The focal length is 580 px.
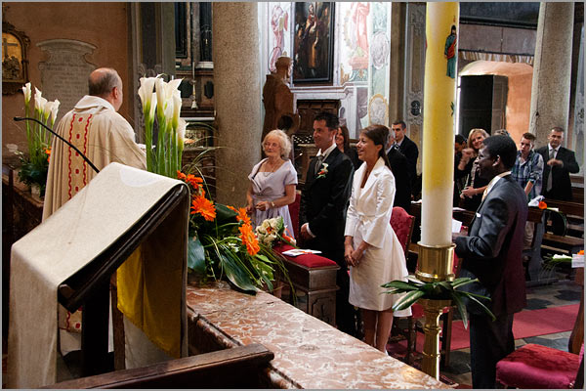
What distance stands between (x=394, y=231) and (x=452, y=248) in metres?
2.47

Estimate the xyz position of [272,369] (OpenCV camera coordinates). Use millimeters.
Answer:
(-47, 407, 1367)

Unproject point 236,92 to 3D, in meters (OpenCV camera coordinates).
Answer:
(-0.55, -1.01, 5.71)

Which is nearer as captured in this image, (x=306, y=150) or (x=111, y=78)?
(x=111, y=78)

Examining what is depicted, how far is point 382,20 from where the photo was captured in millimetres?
11344

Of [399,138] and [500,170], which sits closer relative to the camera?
[500,170]

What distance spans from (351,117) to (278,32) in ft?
13.7

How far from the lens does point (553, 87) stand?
9453mm

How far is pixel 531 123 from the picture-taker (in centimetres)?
966

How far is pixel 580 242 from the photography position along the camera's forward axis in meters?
7.02

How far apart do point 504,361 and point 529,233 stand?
173 inches

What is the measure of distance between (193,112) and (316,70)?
3.26m

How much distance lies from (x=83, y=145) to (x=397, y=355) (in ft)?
8.94

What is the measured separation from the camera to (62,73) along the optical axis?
11539 millimetres

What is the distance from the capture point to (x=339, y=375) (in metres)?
1.32

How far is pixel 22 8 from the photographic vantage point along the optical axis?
1112 cm

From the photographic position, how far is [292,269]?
387cm

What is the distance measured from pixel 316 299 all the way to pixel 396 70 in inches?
293

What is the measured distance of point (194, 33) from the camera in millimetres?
15414

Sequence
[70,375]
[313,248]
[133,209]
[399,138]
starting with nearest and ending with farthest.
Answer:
[133,209] → [70,375] → [313,248] → [399,138]

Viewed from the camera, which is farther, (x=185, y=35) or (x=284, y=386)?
(x=185, y=35)

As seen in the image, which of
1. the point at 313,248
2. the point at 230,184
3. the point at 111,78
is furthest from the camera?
the point at 230,184

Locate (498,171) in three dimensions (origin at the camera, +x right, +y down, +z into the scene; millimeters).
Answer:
(1113, -130, 3150)
